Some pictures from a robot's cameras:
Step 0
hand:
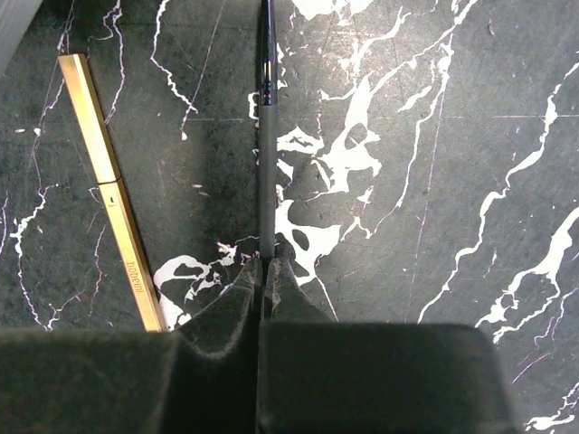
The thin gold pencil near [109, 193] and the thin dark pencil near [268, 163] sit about 5 cm from each other.
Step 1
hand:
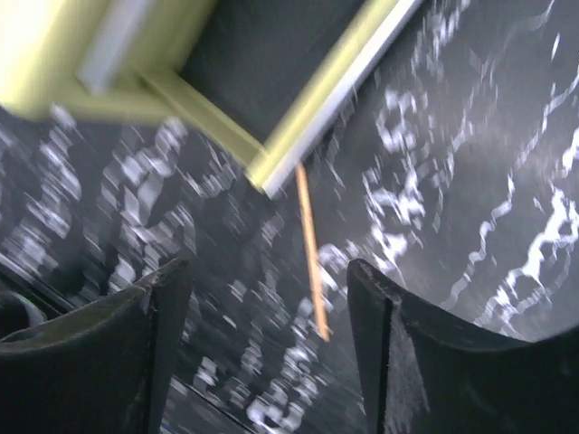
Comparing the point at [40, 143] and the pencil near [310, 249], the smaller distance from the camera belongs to the pencil near [310, 249].
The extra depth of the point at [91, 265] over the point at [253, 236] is 8 cm.
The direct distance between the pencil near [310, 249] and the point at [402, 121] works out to 13 cm.
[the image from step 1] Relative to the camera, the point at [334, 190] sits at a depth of 32 cm.
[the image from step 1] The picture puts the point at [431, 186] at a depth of 30 cm.
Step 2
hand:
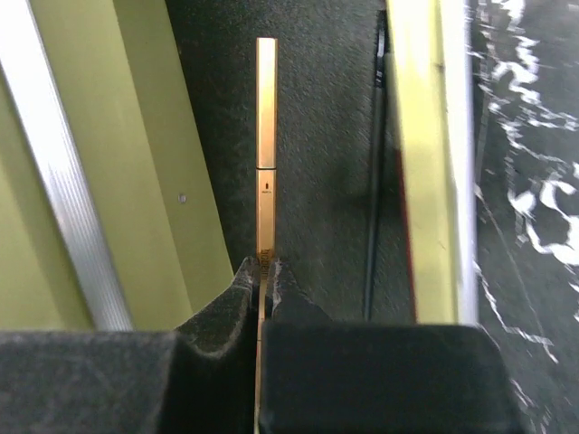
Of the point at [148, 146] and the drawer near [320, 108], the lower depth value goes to the point at [148, 146].
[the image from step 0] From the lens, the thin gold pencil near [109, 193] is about 13 cm away.
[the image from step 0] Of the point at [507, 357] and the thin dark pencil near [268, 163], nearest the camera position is the thin dark pencil near [268, 163].
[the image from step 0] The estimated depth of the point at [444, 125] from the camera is 14 cm.
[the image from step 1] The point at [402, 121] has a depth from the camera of 30 cm.
